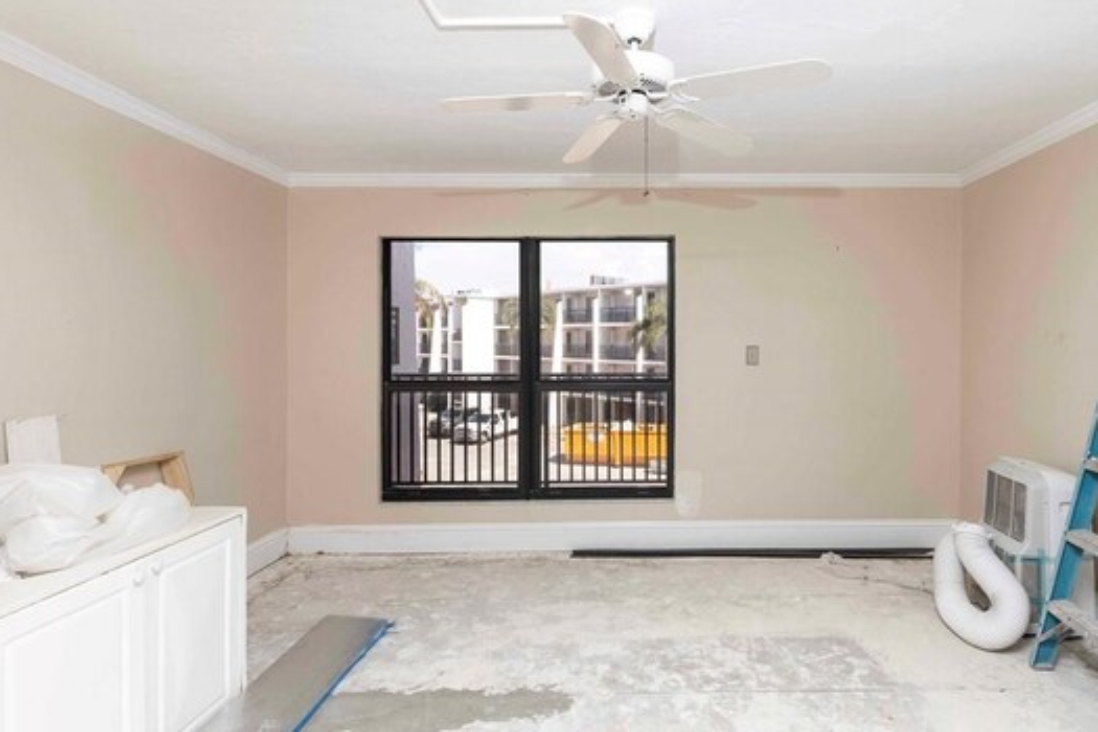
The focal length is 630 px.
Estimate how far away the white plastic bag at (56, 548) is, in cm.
182.4
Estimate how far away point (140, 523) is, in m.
2.100
